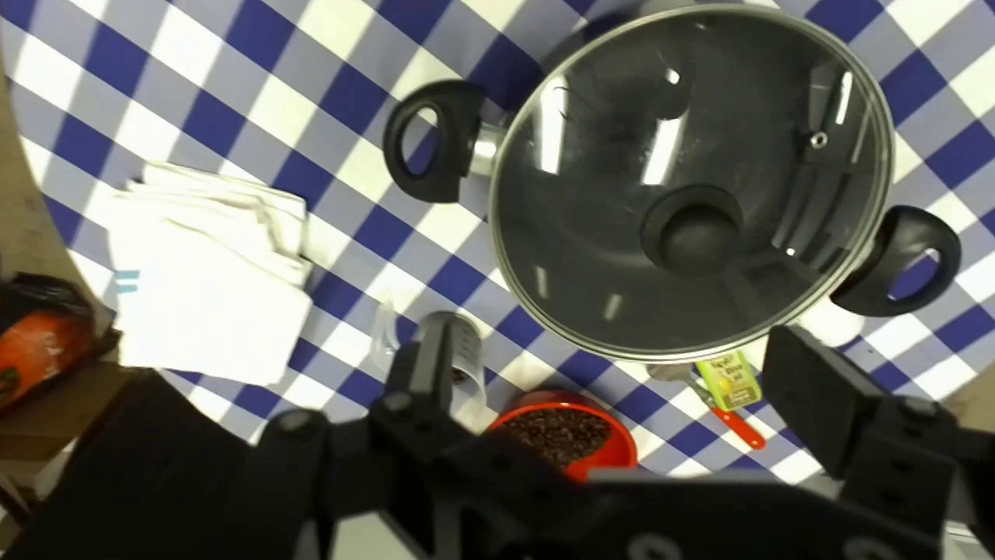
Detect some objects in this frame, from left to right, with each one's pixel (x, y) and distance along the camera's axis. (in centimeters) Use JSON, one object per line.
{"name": "orange black bag", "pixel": [47, 326], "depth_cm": 138.9}
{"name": "folded white cloth", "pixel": [211, 275], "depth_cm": 49.0}
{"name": "red bowl", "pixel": [619, 451], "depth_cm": 60.1}
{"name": "yellow green packet", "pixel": [730, 379], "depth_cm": 55.3}
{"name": "white round object", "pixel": [834, 326], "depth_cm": 51.8}

